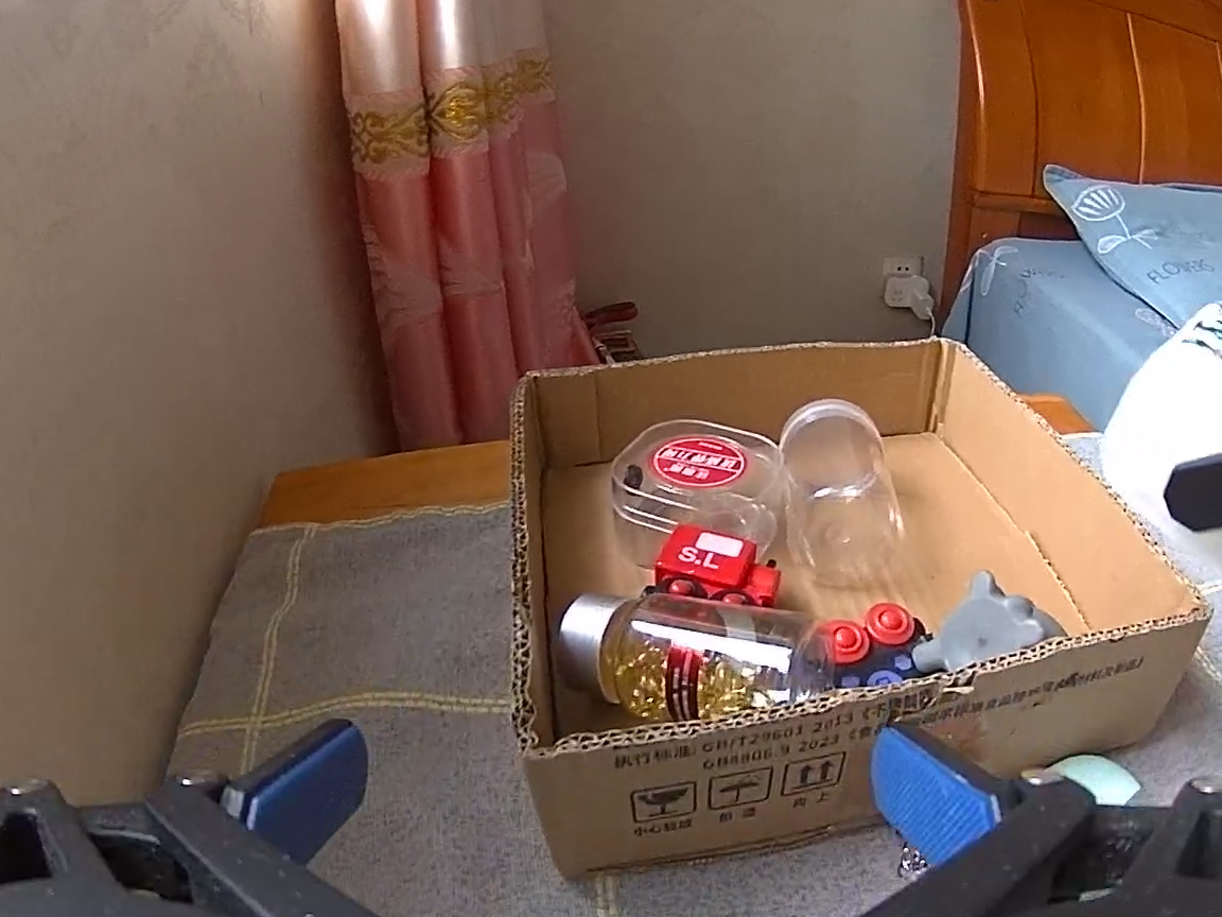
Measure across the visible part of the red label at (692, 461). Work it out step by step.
True size ≈ 4.4 cm
Edge pixels: (652, 461), (746, 461)
Size in pixels = 746 - 652 = 94 px
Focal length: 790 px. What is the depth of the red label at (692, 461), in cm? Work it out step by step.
Distance = focal length × true size / size in pixels = 790 × 4.4 / 94 = 37.0 cm
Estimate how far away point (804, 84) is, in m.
1.181
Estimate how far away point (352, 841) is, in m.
0.269
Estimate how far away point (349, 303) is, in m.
0.694
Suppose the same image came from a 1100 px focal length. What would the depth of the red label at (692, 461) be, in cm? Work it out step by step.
Distance = focal length × true size / size in pixels = 1100 × 4.4 / 94 = 51.5 cm
